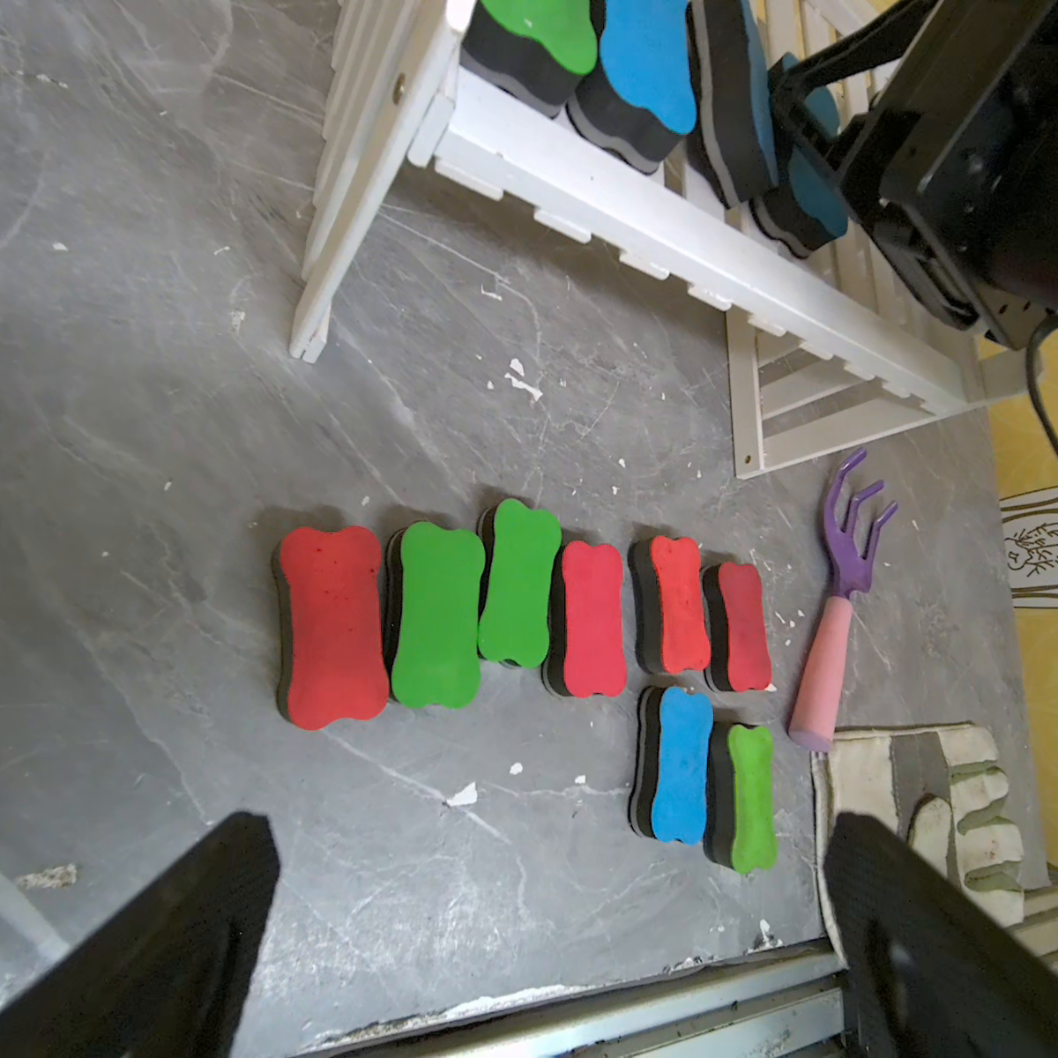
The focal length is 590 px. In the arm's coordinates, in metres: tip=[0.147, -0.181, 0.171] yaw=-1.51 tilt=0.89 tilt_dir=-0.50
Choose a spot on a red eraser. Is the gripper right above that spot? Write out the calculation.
Red eraser: at (335, 685)
Spot straight below the gripper: (308, 745)
Gap right in the picture ≈ 0.004 m
Gap up in the picture ≈ 0.022 m
Picture right, in the arm's axes = (cos(yaw), sin(yaw)) = (cos(-1.51), sin(-1.51)) = (0.061, -0.998)
Picture up, in the arm's axes = (-sin(yaw), cos(yaw)) = (0.998, 0.061)
Move = gap right × picture right + gap up × picture up = 0.004 × (0.061, -0.998) + 0.022 × (0.998, 0.061) = (0.022, -0.003) m
Target = tip + move = (0.147, -0.181) + (0.022, -0.003) = (0.169, -0.184) m
Length of the move = √(0.022² + (-0.003)²) = 0.022 m
Lined up (within 0.02 m)? 0.022 ≥ 0.02, so no
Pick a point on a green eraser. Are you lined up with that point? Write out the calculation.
Green eraser: at (523, 534)
Spot straight below the gripper: (308, 745)
Gap right in the picture ≈ 0.087 m
Gap up in the picture ≈ 0.087 m
Picture right, in the arm's axes = (cos(yaw), sin(yaw)) = (cos(-1.51), sin(-1.51)) = (0.061, -0.998)
Picture up, in the arm's axes = (-sin(yaw), cos(yaw)) = (0.998, 0.061)
Move = gap right × picture right + gap up × picture up = 0.087 × (0.061, -0.998) + 0.087 × (0.998, 0.061) = (0.092, -0.082) m
Target = tip + move = (0.147, -0.181) + (0.092, -0.082) = (0.239, -0.263) m
Length of the move = √(0.092² + (-0.082)²) = 0.123 m
Lined up (within 0.02 m)? 0.123 ≥ 0.02, so no
